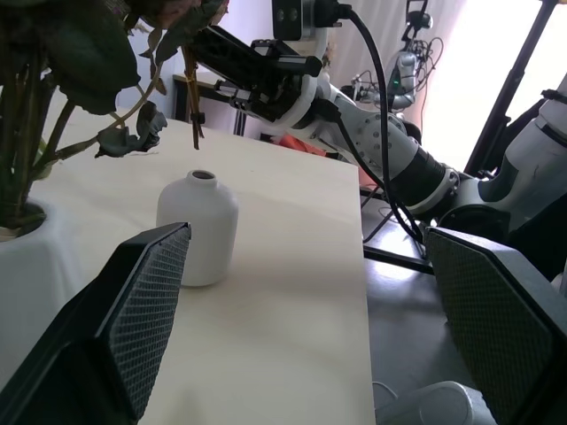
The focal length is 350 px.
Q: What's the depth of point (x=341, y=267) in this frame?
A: 37.4 centimetres
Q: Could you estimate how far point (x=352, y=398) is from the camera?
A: 24.0 centimetres
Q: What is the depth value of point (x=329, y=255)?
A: 38.7 centimetres
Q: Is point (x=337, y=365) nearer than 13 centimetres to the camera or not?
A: nope
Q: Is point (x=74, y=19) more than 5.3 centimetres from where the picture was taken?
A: yep
